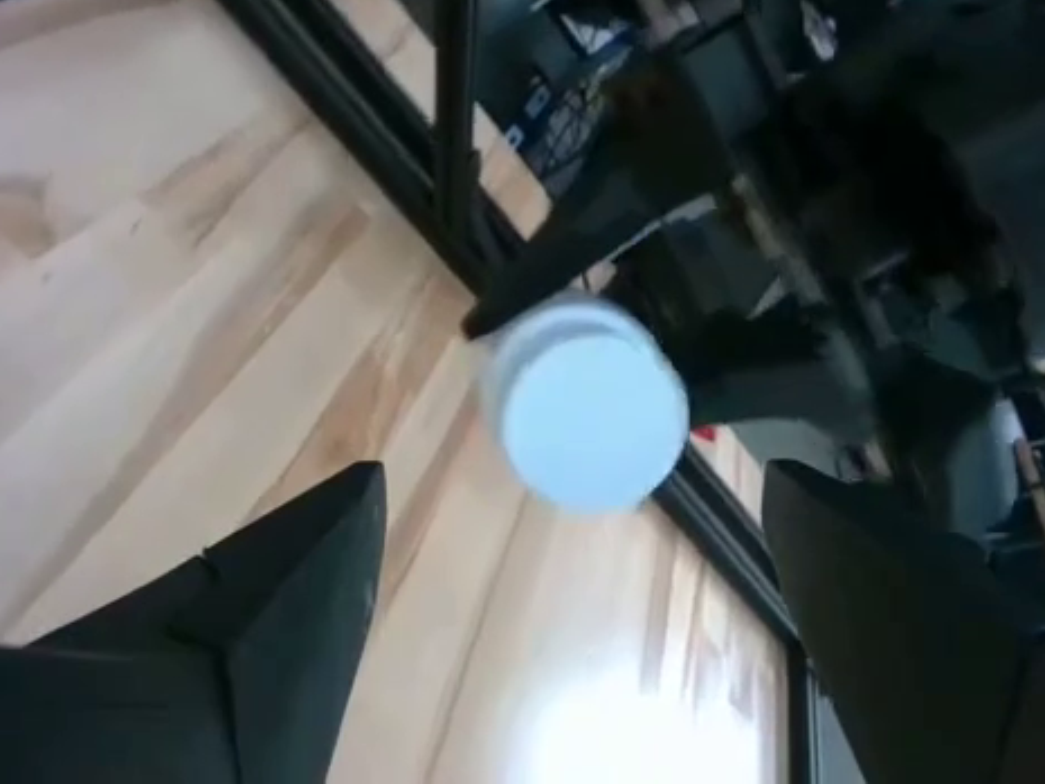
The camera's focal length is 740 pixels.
Question: Would you mind estimating how wide the white cap near (585, 400) is (mm)? Leave out the unit.
Answer: 35

